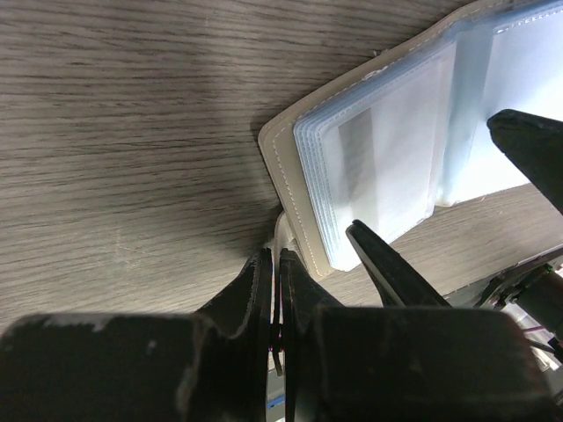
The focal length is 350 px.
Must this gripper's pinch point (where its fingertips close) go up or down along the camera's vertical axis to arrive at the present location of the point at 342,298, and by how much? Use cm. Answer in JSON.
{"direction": "down", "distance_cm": 3.7}

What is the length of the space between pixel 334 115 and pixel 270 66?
0.02m

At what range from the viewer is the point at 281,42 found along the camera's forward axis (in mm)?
95

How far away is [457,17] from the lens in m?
0.12

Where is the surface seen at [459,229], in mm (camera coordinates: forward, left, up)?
(246, -127, -12)

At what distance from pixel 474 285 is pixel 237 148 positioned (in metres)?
0.36

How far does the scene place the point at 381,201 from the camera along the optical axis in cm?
14.8

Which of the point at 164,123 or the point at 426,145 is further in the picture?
the point at 426,145

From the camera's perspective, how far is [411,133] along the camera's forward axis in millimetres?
129

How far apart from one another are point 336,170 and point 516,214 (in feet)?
0.81

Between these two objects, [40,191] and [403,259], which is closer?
[40,191]

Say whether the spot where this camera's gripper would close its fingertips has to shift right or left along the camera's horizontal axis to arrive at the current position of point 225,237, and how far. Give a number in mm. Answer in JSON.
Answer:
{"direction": "left", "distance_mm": 19}

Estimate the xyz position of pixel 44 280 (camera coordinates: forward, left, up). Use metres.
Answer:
(0.106, 0.074, -0.021)

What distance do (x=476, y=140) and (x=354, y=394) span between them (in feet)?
0.48

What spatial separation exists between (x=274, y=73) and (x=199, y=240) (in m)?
0.06

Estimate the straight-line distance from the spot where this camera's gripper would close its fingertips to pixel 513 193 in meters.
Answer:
0.21

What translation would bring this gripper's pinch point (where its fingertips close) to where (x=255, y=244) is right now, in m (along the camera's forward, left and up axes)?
(-0.004, 0.008, 0.005)

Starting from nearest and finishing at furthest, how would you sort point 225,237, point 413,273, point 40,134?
point 40,134 < point 413,273 < point 225,237

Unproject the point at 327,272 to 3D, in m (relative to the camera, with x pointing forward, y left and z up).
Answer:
(0.173, -0.023, -0.030)

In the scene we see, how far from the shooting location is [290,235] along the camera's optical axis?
0.15m

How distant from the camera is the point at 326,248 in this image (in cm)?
15.7

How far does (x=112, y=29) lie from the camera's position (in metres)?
0.07

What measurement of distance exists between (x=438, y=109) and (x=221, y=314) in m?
0.11

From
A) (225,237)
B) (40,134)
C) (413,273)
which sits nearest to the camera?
(40,134)

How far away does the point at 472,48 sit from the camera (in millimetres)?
116

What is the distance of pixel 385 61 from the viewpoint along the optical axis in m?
0.11

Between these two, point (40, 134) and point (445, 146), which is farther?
point (445, 146)
